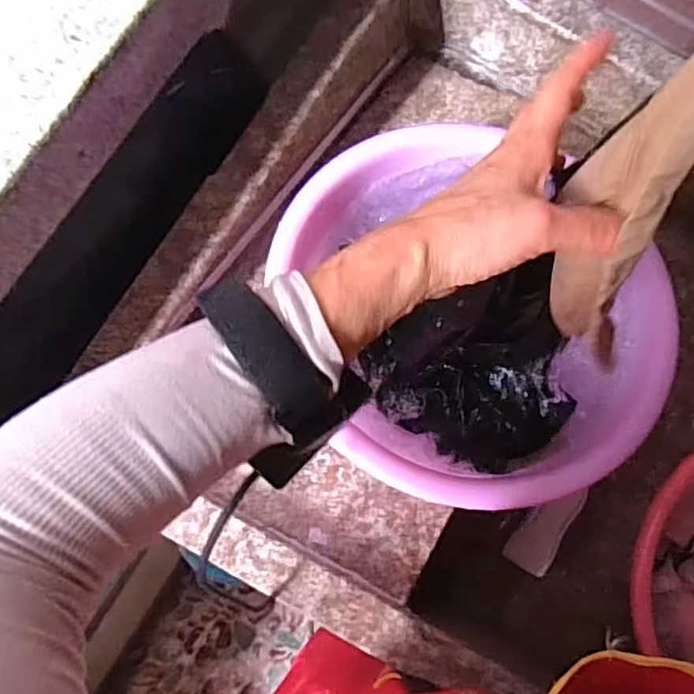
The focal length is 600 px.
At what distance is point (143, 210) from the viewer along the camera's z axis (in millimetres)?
575

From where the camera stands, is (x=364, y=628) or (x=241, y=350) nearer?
(x=241, y=350)

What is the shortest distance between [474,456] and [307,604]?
0.177 m

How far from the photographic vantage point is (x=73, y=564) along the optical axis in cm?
21.6

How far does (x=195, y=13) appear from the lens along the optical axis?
0.434 metres

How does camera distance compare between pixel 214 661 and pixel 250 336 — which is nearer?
pixel 250 336

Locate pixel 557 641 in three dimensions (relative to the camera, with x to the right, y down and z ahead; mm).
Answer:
(243, 341, 641)

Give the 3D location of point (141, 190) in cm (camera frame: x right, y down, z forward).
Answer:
(-17.2, -13.4, 56.6)

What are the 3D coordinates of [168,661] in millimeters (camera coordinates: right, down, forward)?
(-344, 632, 1237)

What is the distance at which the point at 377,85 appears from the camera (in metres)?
0.692

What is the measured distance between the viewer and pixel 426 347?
1.583ft

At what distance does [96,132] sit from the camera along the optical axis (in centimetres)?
41.7

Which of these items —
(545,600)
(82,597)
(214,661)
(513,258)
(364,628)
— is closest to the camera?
(82,597)

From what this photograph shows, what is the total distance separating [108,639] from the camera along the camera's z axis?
47.30 inches

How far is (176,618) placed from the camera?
1.249 m

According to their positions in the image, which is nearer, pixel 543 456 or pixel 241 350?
pixel 241 350

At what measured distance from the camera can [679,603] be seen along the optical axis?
562 millimetres

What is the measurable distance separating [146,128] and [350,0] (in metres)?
0.216

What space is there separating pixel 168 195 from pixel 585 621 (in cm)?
62.9

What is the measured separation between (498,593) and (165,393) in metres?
0.568

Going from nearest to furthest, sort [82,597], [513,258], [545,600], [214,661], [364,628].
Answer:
[82,597], [513,258], [364,628], [545,600], [214,661]

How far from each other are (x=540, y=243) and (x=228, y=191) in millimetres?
358

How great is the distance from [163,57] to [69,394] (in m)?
0.286
